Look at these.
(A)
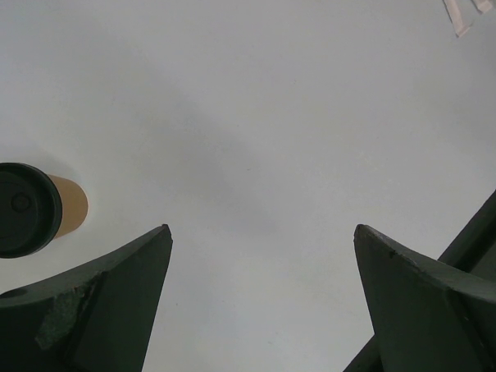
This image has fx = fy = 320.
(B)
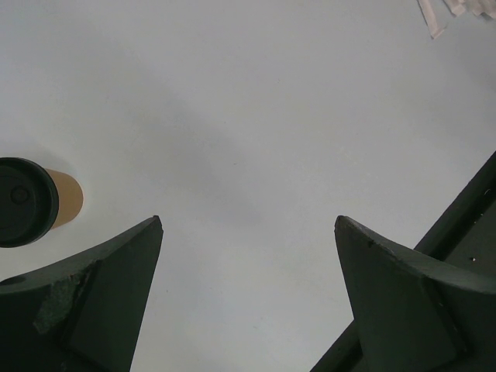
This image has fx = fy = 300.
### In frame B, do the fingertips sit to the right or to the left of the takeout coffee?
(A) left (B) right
B

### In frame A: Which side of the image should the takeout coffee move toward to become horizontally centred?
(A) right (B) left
A

